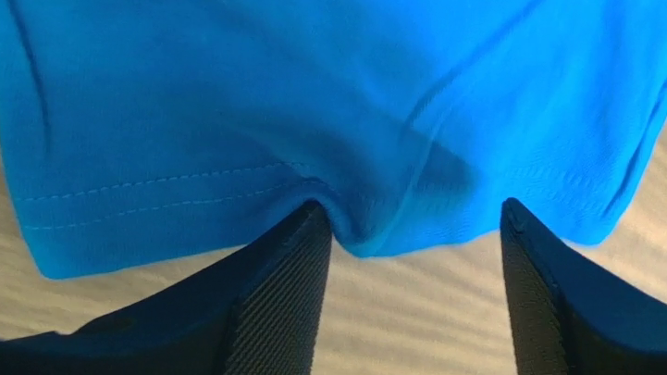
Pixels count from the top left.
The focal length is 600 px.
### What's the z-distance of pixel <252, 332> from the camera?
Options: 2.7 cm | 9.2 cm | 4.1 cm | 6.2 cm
9.2 cm

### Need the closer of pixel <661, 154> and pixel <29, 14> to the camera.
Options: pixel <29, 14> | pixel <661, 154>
pixel <29, 14>

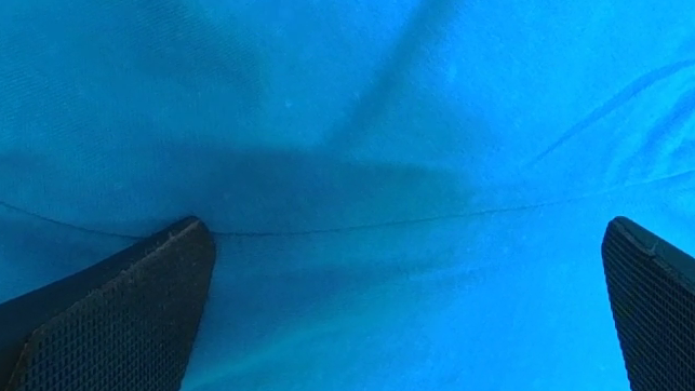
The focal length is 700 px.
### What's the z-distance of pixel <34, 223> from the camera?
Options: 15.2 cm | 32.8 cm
15.2 cm

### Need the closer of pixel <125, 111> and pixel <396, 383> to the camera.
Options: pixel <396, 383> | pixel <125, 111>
pixel <125, 111>

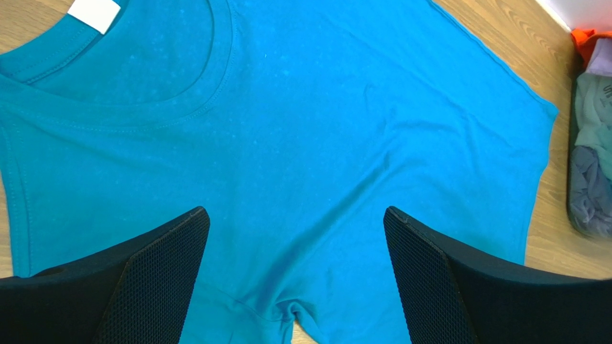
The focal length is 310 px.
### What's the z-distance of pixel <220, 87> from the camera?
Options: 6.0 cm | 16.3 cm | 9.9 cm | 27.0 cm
27.0 cm

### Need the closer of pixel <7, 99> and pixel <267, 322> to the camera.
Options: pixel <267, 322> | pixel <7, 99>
pixel <7, 99>

